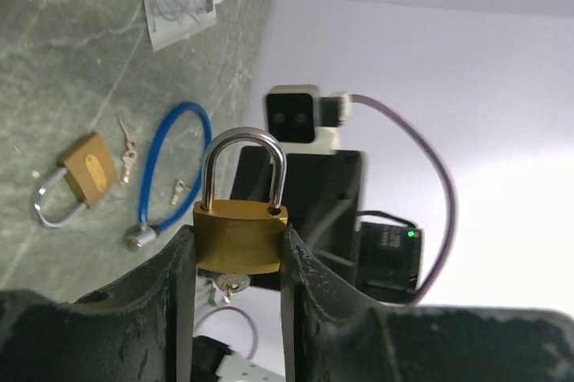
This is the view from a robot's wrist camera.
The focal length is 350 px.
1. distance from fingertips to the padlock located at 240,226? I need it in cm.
1.7 cm
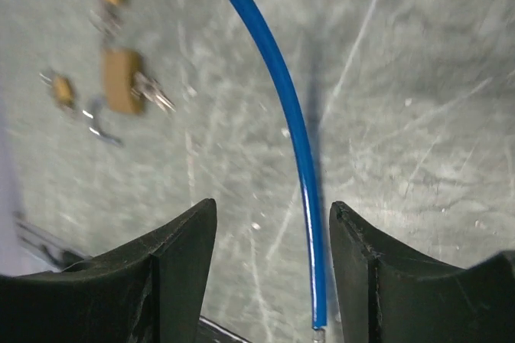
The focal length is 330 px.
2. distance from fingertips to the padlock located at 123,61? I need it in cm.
28.5 cm
